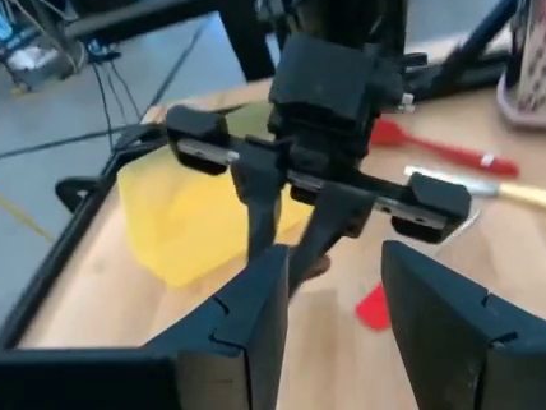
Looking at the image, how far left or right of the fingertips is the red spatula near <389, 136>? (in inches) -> 4.3 in right.
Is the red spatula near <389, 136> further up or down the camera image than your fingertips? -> Up.
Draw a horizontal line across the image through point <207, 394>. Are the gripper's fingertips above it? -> Yes.
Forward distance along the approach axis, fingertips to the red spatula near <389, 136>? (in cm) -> Approx. 41.3 cm.
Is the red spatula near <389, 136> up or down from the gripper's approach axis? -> Down.
